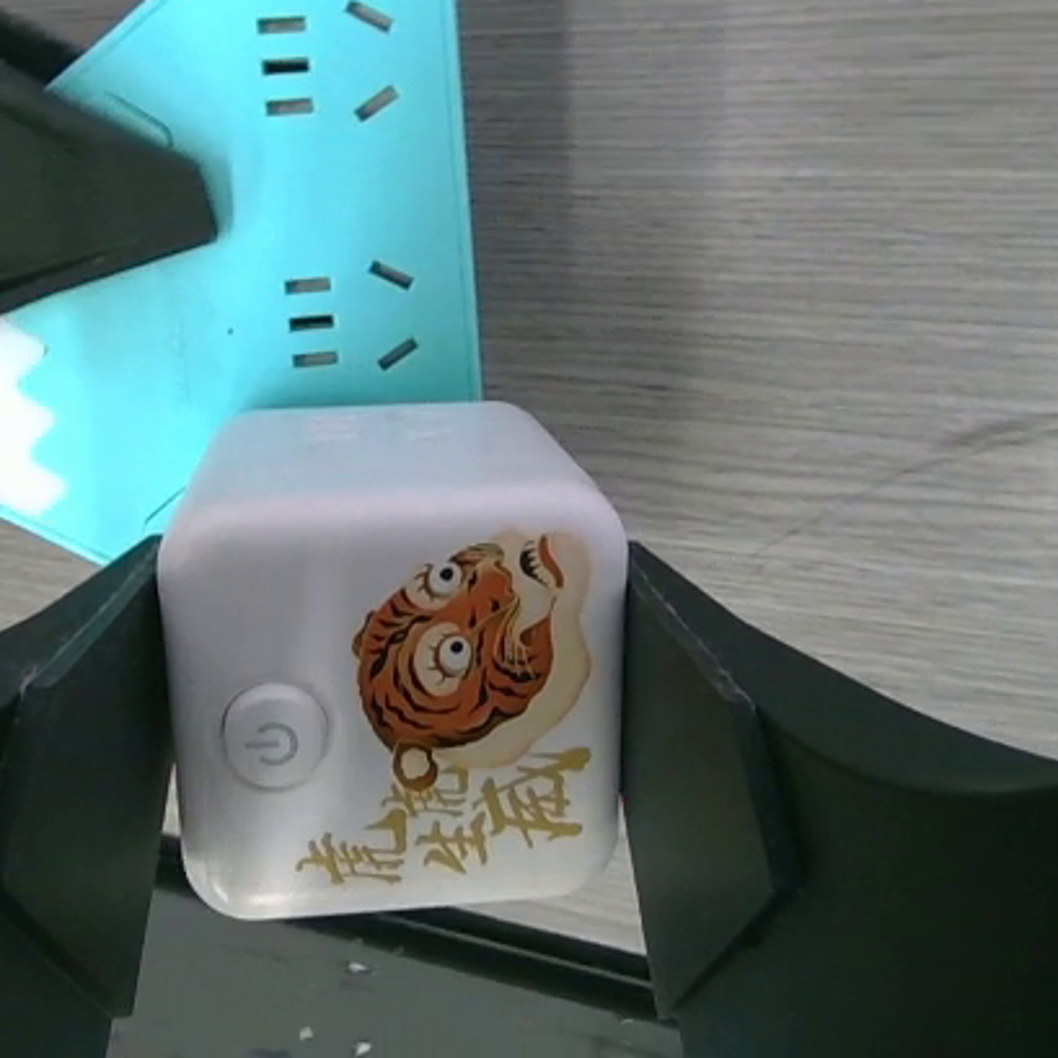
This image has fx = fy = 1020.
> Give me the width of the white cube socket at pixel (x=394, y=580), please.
about 5.3 centimeters
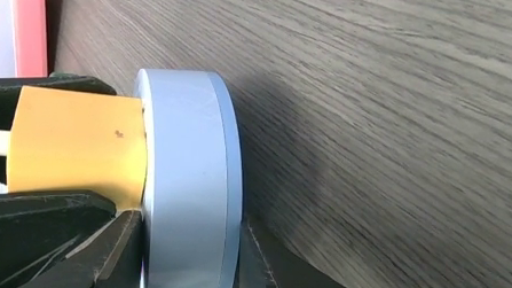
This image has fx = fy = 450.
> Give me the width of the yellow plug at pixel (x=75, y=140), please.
about 4.1 centimeters
